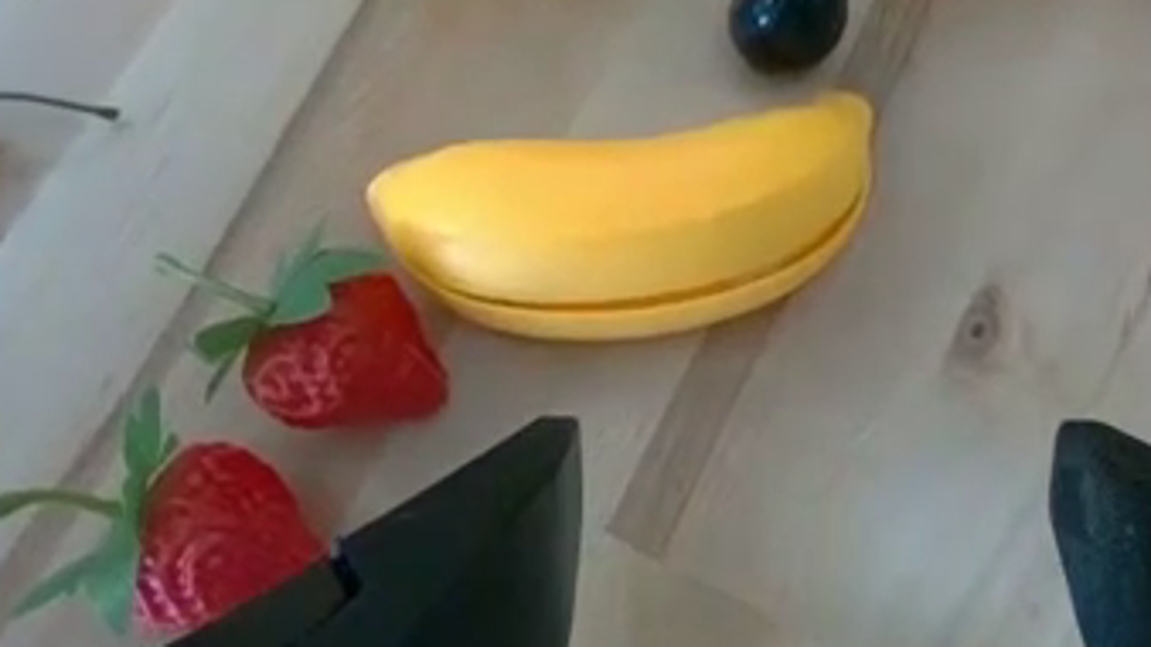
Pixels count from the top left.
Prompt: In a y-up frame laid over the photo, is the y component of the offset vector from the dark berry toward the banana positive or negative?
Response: negative

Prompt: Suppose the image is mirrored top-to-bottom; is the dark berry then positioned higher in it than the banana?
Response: no

